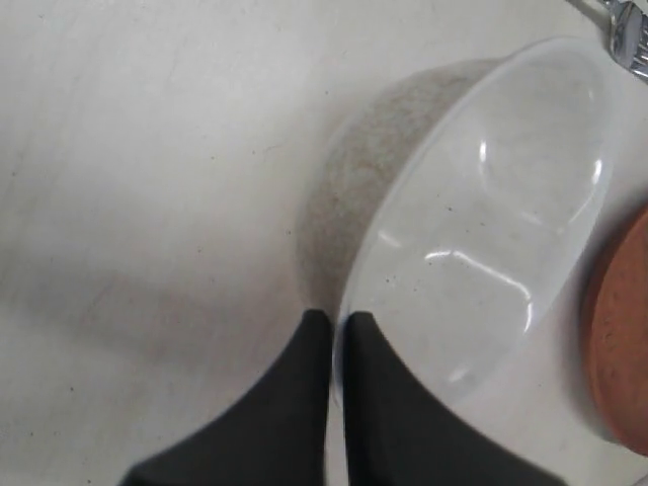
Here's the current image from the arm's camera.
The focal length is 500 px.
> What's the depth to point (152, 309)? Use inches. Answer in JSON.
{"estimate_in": 7}
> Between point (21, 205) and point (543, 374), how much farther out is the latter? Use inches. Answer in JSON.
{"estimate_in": 4}
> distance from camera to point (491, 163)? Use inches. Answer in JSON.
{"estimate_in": 7}
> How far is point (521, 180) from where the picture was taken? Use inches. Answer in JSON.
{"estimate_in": 8}
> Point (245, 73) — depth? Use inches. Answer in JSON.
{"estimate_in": 7}
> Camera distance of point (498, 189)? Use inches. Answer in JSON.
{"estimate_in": 8}
